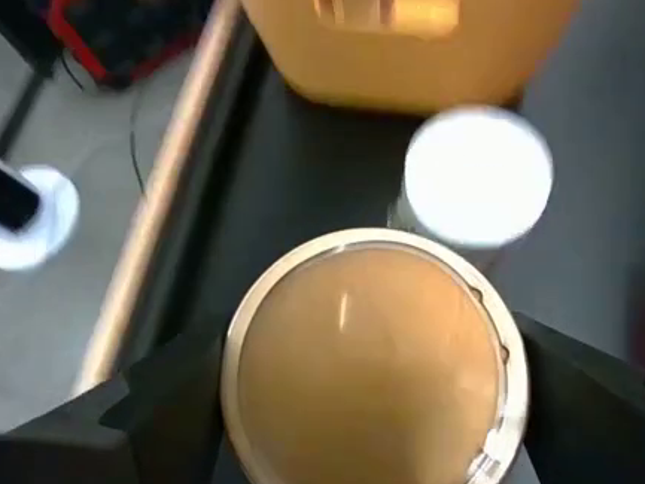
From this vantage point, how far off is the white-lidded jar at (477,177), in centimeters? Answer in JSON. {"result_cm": 14.7}
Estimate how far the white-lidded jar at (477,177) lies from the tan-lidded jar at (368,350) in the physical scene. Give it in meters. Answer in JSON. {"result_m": 0.079}
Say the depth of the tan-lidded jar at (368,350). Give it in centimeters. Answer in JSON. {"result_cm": 9.0}
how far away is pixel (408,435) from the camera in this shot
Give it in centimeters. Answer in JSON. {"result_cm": 8.5}
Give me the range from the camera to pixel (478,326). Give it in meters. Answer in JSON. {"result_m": 0.089}
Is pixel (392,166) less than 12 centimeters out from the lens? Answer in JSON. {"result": false}
